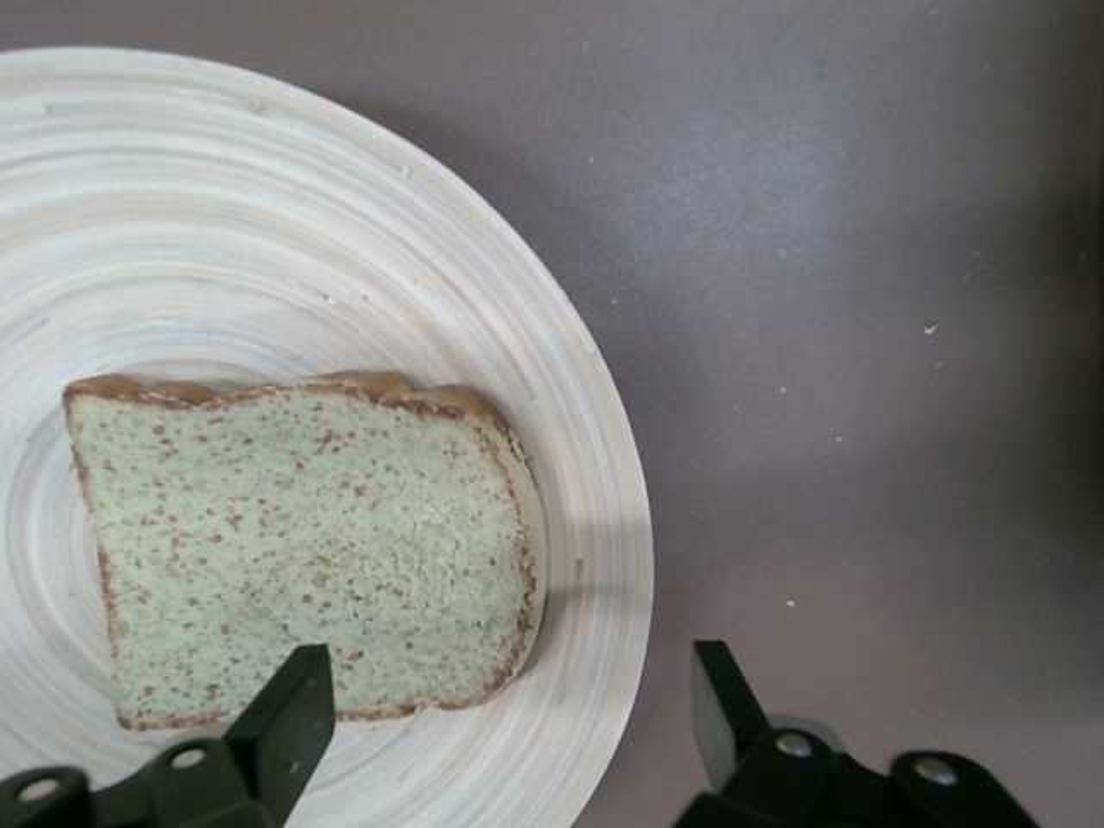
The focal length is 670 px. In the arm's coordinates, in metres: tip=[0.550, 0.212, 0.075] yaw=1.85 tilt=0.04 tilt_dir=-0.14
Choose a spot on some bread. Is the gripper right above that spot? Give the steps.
Bread: at (354, 513)
Going straight down, the gripper lands at: (520, 596)
Gap right in the image ≈ -0.050 m
Gap up in the image ≈ 0.026 m
Image right, in the arm's axes = (cos(yaw), sin(yaw)) = (cos(1.85), sin(1.85)) = (-0.276, 0.961)
Image up, in the arm's axes = (-sin(yaw), cos(yaw)) = (-0.961, -0.276)
Move = gap right × image right + gap up × image up = -0.050 × (-0.276, 0.961) + 0.026 × (-0.961, -0.276) = (-0.011, -0.055) m
Target = tip + move = (0.550, 0.212) + (-0.011, -0.055) = (0.539, 0.157) m
Distance to move = √((-0.011)² + (-0.055)²) = 0.056 m
Lined up (within 0.02 m)? 0.056 ≥ 0.02, so no
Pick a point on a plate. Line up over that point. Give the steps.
Plate: at (213, 225)
Going straight down, the gripper lands at: (520, 596)
Gap right in the image ≈ -0.086 m
Gap up in the image ≈ 0.110 m
Image right, in the arm's axes = (cos(yaw), sin(yaw)) = (cos(1.85), sin(1.85)) = (-0.276, 0.961)
Image up, in the arm's axes = (-sin(yaw), cos(yaw)) = (-0.961, -0.276)
Move = gap right × image right + gap up × image up = -0.086 × (-0.276, 0.961) + 0.110 × (-0.961, -0.276) = (-0.082, -0.113) m
Target = tip + move = (0.550, 0.212) + (-0.082, -0.113) = (0.468, 0.099) m
Distance to move = √((-0.082)² + (-0.113)²) = 0.140 m
Lined up already (within 0.02 m)? 0.140 ≥ 0.02, so no
